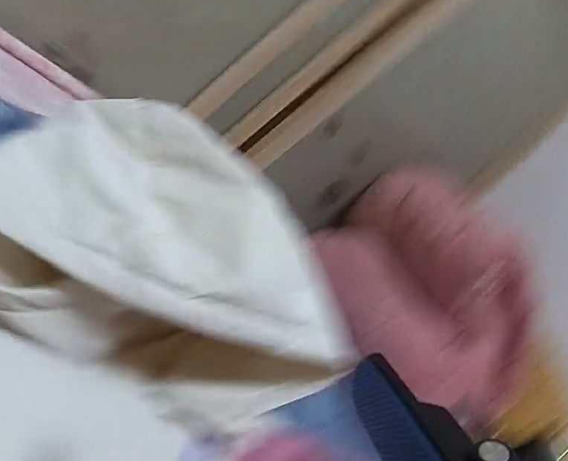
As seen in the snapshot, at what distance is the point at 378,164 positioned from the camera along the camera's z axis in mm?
1282

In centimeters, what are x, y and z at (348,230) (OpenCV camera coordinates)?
(17.3, 0.1, 121.5)

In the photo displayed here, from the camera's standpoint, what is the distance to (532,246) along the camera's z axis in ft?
4.67

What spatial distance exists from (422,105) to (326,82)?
32.1 centimetres

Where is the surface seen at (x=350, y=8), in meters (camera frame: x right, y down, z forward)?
(0.168, -0.476, 0.912)

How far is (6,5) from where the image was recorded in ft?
1.92

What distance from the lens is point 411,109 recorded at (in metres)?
1.18

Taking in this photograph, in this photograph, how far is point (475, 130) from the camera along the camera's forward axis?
1.36 m

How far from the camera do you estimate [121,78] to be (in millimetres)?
789

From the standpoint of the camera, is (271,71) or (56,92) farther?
(271,71)

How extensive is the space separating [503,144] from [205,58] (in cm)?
114.9

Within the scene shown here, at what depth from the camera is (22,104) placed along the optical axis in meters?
0.50

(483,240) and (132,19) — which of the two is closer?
(132,19)

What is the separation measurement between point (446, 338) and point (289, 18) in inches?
28.95

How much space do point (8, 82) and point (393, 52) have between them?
831mm

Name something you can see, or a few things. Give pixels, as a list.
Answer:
- cream-white garment (137, 230)

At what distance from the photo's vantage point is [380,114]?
114.2cm

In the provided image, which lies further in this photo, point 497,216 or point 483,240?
point 497,216
